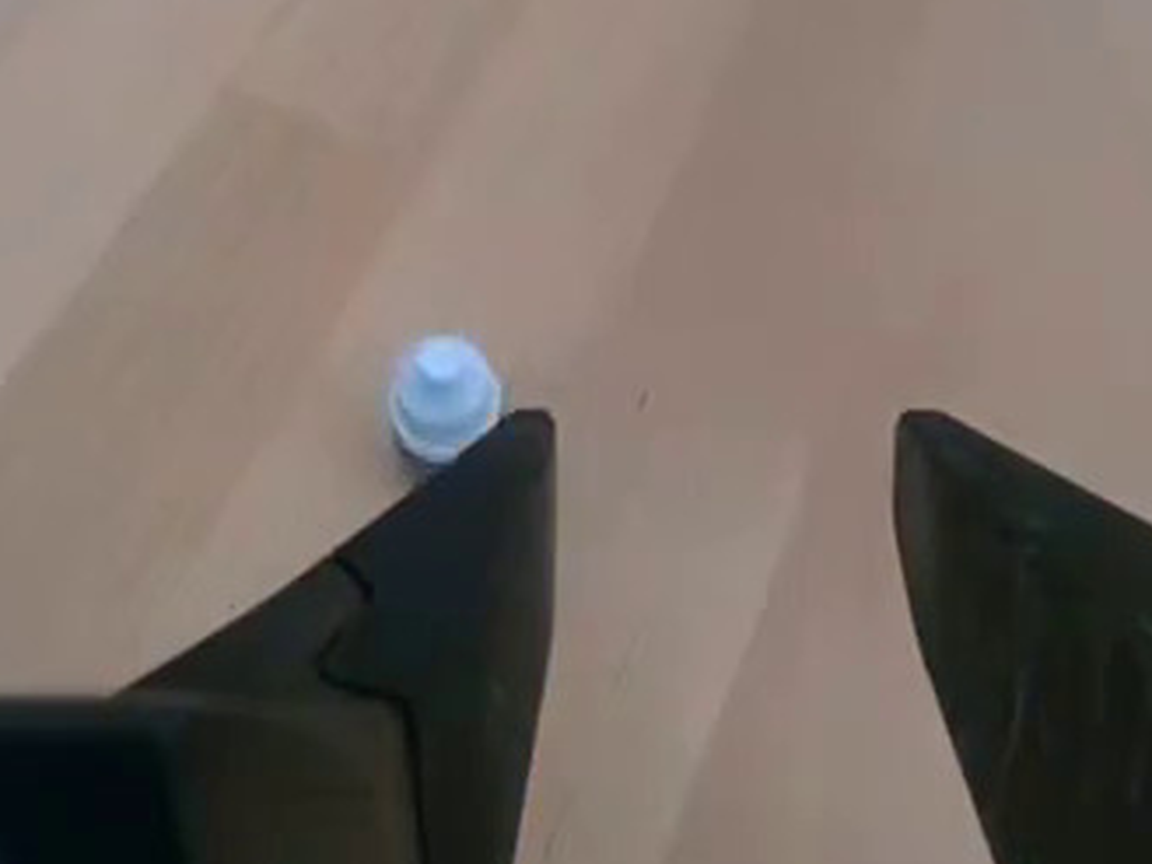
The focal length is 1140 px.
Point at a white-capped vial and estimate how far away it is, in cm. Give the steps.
Pixel: (442, 400)
Edges: (393, 430), (489, 366)
Size in the image = √((489 - 393)² + (430 - 366)²) = 115 px
Actual size ≈ 1.9 cm
Distance from the camera = focal length × actual size / size in the image = 1140 × 1.9 / 115 = 18.8 cm
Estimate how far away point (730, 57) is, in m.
0.253
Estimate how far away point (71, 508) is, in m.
0.200
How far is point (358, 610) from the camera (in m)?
0.068
